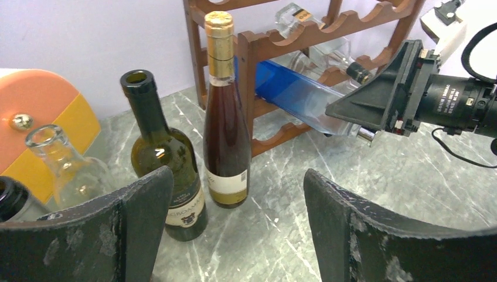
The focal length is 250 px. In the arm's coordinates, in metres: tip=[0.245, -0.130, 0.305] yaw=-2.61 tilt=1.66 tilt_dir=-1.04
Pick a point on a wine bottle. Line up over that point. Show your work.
Wine bottle: pixel (163, 148)
Going straight down, the gripper lands: below the image
Offset right in the image ≈ -0.086 m
Offset up in the image ≈ 0.097 m
Image right, in the arm's axes = (cos(yaw), sin(yaw)) = (cos(-2.61), sin(-2.61)) = (-0.862, -0.507)
Image up, in the arm's axes = (-sin(yaw), cos(yaw)) = (0.507, -0.862)
Move = offset right · image right + offset up · image up = -0.086 · (-0.862, -0.507) + 0.097 · (0.507, -0.862) = (0.123, -0.040) m
New position = tip + move = (0.245, -0.130) + (0.123, -0.040) = (0.368, -0.170) m
Distance to move = √(0.123² + (-0.040)²) = 0.129 m
Already lined up (within 0.02 m)? 0.129 ≥ 0.02, so no
